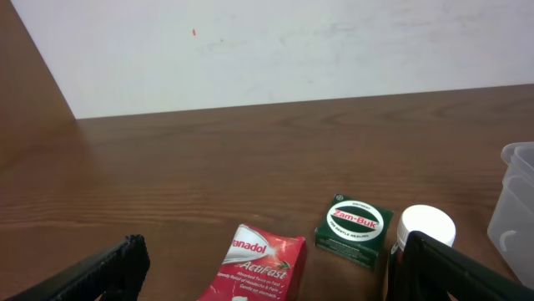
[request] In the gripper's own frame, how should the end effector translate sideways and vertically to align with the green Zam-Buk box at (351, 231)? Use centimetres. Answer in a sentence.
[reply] Aligning the claw with the green Zam-Buk box at (351, 231) in the gripper frame takes 8.3 cm right and 11.6 cm down.
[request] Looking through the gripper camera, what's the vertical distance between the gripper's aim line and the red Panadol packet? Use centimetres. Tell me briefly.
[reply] 11.9 cm down in the wrist view.
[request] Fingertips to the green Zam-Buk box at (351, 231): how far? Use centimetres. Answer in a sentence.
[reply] The fingertips are 19.6 cm from the green Zam-Buk box.
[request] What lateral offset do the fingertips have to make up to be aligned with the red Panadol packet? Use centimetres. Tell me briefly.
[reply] 0.4 cm left, approximately.
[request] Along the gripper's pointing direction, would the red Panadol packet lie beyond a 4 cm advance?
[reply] Yes.
